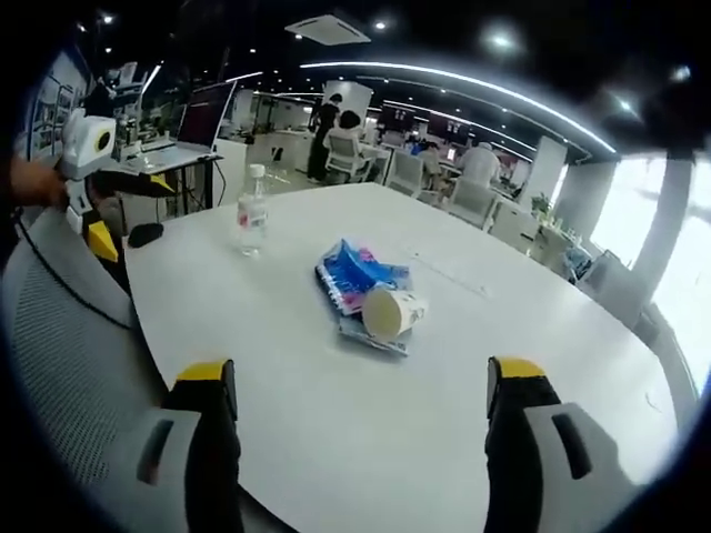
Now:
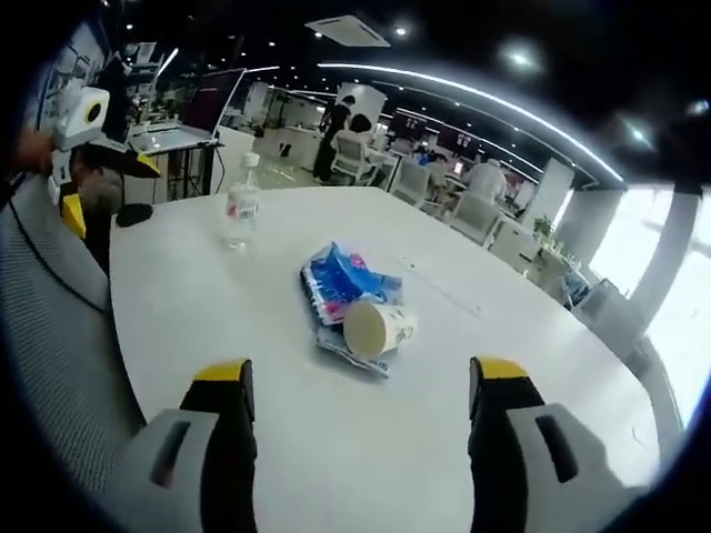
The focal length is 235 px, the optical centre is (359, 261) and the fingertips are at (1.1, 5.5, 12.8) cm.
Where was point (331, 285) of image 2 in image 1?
[345, 279]
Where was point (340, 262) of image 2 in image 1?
[352, 257]
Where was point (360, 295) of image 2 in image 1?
[374, 285]
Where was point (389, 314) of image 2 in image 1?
[402, 298]
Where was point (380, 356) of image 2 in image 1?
[397, 337]
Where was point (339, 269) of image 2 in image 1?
[351, 263]
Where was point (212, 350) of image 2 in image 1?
[241, 349]
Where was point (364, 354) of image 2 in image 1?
[384, 337]
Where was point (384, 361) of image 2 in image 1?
[402, 341]
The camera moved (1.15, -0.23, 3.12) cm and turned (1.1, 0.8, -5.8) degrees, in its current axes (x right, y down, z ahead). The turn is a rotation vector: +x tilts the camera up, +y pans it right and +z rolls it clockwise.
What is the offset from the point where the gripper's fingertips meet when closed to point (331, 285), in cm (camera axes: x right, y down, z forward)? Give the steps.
Same point in image 1: (345, 279)
Lens distortion: small
Corrected for the turn = (345, 279) rotated by (-1.1, -0.8, 5.8) degrees = (340, 282)
Disparity in x = 340 − 331 = 9 px, too small to triangulate
Estimated depth ≈ 36.2 cm
Right of the camera = (x − centre x) × depth / focal length = (331 − 359) × 36.2 / 235 = -4.3 cm
Down from the camera = (y − centre y) × depth / focal length = (285 − 261) × 36.2 / 235 = 3.7 cm
Offset = (right, down, depth) − fingertips = (-4.3, 3.7, 36.2) − (1.1, 5.5, 12.8) = (-5.4, -1.8, 23.4) cm
Would the fingertips close on that exact spot? no
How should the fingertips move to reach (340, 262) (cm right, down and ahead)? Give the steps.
Same point in image 1: (352, 257)
Lens distortion: small
Corrected for the turn = (352, 257) rotated by (-1.1, -0.8, 5.8) degrees = (349, 261)
Disparity in x = 349 − 340 = 9 px, too small to triangulate
Estimated depth ≈ 36.8 cm
Right of the camera = (x − centre x) × depth / focal length = (340 − 359) × 36.8 / 235 = -3.0 cm
Down from the camera = (y − centre y) × depth / focal length = (262 − 261) × 36.8 / 235 = 0.2 cm
Offset = (right, down, depth) − fingertips = (-3.0, 0.2, 36.8) − (1.1, 5.5, 12.8) = (-4.1, -5.3, 24.0) cm
Would the fingertips close on that exact spot? no
